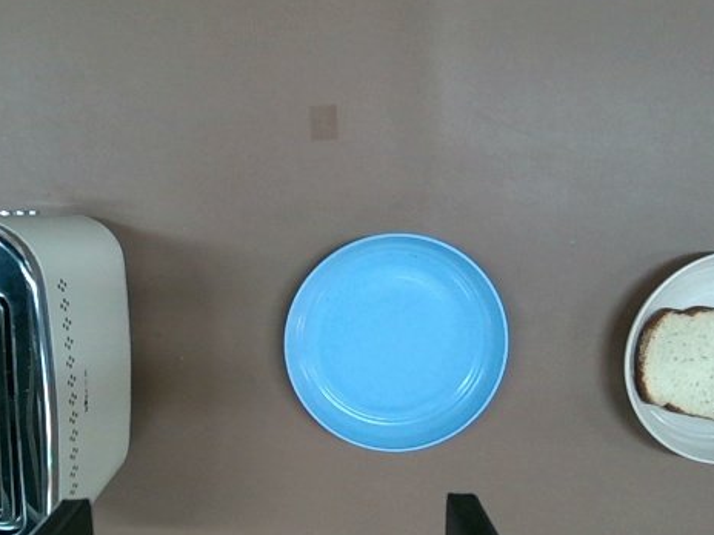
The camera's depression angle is 83 degrees.
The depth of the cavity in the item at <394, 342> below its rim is 0.014 m.
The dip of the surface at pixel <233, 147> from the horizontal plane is 0 degrees.
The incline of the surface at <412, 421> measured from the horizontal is 18 degrees.
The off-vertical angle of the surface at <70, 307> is 2 degrees.
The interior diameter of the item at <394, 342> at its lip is 0.186 m.
